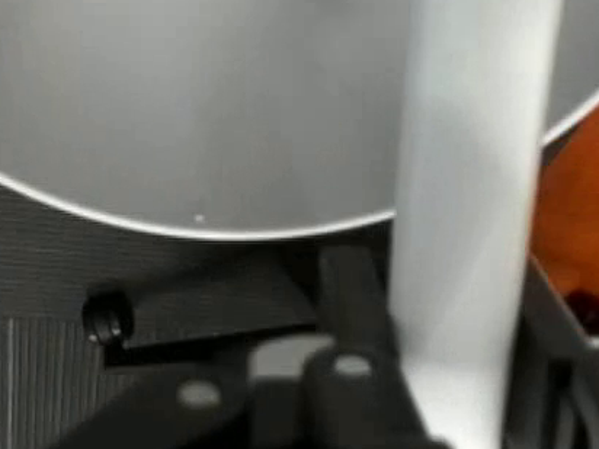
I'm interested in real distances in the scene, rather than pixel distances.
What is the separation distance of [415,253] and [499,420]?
2.8 centimetres

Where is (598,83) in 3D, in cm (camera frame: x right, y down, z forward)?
(6.0, -2.8, 21.8)

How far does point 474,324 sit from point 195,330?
4.215ft

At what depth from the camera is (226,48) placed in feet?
0.83

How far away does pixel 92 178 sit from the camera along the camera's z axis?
23.2 cm

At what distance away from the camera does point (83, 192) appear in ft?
0.76

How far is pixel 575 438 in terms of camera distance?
130 mm

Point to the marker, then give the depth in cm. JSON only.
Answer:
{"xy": [492, 12], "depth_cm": 13.2}

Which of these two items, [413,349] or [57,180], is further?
[57,180]

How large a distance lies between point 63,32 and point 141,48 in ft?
0.06

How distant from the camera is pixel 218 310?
1.42 m

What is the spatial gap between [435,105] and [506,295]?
1.15 inches

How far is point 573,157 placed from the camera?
1364 mm

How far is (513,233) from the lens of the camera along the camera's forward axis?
145mm

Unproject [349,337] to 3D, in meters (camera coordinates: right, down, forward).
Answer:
(0.006, 0.015, 0.138)

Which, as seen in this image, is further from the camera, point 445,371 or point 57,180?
point 57,180

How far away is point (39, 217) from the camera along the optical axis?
136.3 cm
